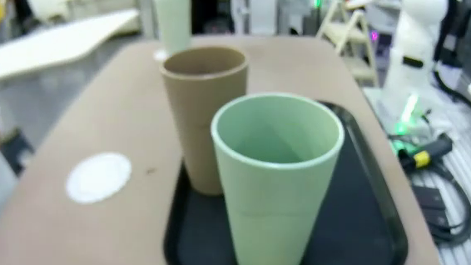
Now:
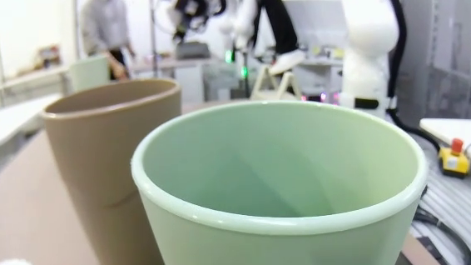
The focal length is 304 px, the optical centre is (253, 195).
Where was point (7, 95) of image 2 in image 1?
[77, 4]
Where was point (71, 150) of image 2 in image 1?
[180, 96]
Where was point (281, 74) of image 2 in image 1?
[352, 10]
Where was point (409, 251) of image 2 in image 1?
[396, 190]
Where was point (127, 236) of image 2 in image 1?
[206, 145]
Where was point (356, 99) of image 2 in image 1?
[404, 57]
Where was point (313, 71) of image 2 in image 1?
[386, 11]
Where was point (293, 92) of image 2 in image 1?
[361, 28]
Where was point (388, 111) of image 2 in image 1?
[432, 72]
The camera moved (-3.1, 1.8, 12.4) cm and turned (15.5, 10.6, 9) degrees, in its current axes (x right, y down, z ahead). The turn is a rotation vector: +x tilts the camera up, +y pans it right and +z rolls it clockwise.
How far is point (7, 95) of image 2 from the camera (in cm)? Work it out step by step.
In image 1: (77, 4)
Lens distortion: too large to triangulate
Estimated depth ≈ 232.0 cm
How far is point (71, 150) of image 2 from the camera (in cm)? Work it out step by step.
In image 1: (180, 96)
Lens distortion: too large to triangulate
Estimated depth ≈ 13.5 cm
